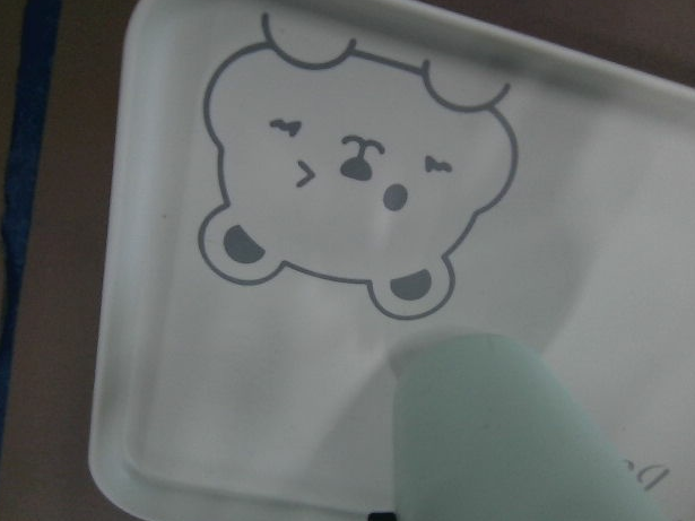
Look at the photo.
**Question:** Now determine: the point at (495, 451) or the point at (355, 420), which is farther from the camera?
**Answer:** The point at (355, 420)

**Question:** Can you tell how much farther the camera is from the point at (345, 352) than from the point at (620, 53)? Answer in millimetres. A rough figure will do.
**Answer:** Around 43 mm

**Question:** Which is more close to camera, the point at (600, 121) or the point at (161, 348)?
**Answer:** The point at (600, 121)

